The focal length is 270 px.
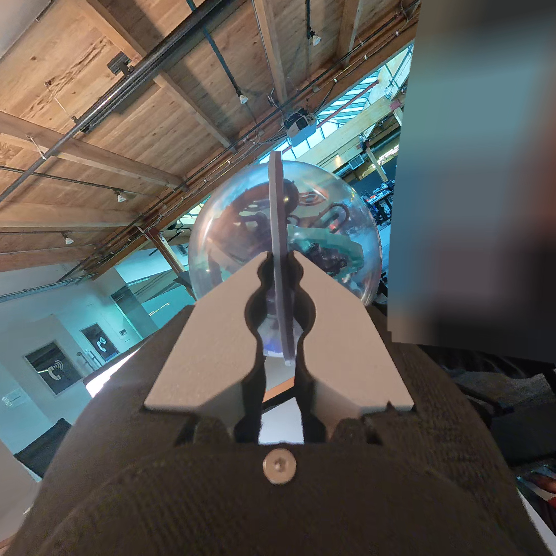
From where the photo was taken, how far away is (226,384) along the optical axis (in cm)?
6.8

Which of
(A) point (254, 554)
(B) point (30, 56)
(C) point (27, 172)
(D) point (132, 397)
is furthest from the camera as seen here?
(C) point (27, 172)

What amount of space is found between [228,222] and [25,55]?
10.388 ft

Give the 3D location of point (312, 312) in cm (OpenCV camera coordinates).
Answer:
(1.2, 1.2, 9.4)

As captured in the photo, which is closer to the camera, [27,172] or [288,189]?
[288,189]

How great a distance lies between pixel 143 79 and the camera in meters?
2.328

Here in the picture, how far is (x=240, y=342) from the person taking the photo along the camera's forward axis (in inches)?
3.19

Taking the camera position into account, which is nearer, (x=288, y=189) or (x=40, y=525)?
(x=40, y=525)

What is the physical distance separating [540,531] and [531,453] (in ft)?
0.576

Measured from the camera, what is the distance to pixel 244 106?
4520 mm

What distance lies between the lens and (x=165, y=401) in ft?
0.214

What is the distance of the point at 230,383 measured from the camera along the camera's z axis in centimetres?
6.9

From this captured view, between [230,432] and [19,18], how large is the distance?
1609 mm

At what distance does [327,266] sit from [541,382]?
126.6 centimetres

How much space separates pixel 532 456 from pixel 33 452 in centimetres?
303.6

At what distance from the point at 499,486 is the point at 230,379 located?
59mm

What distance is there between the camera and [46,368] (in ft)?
14.523

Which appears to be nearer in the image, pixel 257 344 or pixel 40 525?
pixel 40 525

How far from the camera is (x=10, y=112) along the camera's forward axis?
2.418m

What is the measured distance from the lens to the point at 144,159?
13.859 ft

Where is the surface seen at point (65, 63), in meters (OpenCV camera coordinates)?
(-1.775, -1.792, 2.321)

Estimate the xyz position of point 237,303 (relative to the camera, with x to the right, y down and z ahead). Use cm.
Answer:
(-1.4, 0.9, 9.6)

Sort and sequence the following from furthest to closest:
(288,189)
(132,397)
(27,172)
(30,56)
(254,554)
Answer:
(27,172) → (30,56) → (288,189) → (132,397) → (254,554)
